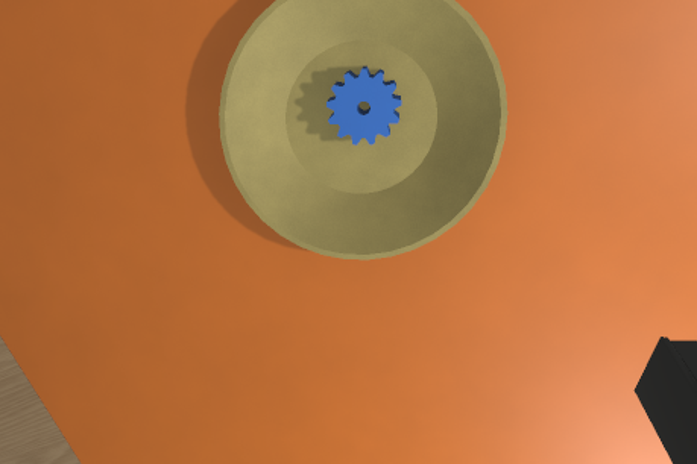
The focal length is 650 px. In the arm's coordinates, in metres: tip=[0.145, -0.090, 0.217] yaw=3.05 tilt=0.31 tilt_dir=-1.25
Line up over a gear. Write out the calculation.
Gear: pixel (360, 117)
Spot straight below the gripper: (360, 117)
Error right in the picture ≈ 0.000 m
Error up in the picture ≈ 0.000 m
Picture right, in the arm's axes = (cos(yaw), sin(yaw)) = (cos(3.05), sin(3.05)) = (-0.996, 0.091)
Picture up, in the arm's axes = (-sin(yaw), cos(yaw)) = (-0.091, -0.996)
Move = error right * picture right + error up * picture up = 0.000 * (-0.996, 0.091) + 0.000 * (-0.091, -0.996) = (0.000, 0.000) m
Goal = tip + move = (0.145, -0.090) + (0.000, 0.000) = (0.145, -0.090) m
Length of the move = sqrt(0.000^2 + 0.000^2) = 0.000 m
Lined up already (within 0.02 m)? 0.000 < 0.02, so yes
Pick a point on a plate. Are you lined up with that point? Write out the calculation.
Plate: pixel (363, 179)
Spot straight below the gripper: (360, 117)
Error right in the picture ≈ 0.002 m
Error up in the picture ≈ -0.037 m
Picture right, in the arm's axes = (cos(yaw), sin(yaw)) = (cos(3.05), sin(3.05)) = (-0.996, 0.091)
Picture up, in the arm's axes = (-sin(yaw), cos(yaw)) = (-0.091, -0.996)
Move = error right * picture right + error up * picture up = 0.002 * (-0.996, 0.091) + (-0.037) * (-0.091, -0.996) = (0.001, 0.037) m
Goal = tip + move = (0.145, -0.090) + (0.001, 0.037) = (0.146, -0.053) m
Length of the move = sqrt(0.001^2 + 0.037^2) = 0.037 m
Lined up (within 0.02 m)? 0.037 >= 0.02, so no
